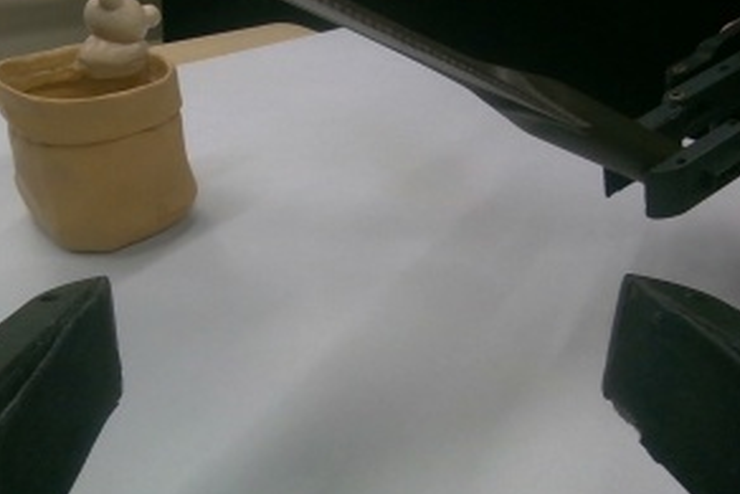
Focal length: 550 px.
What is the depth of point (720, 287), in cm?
30.2
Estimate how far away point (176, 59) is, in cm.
53.3
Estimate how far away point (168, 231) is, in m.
0.281
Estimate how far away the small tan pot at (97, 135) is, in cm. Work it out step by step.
Actual size ≈ 7.1 cm
Opposite edges: (16, 163), (180, 129)
Size in pixels = √((180 - 16)² + (163 - 129)²) = 167 px
Depth = focal length · actual size / size in pixels = 550 · 7.1 / 167 = 23.4 cm
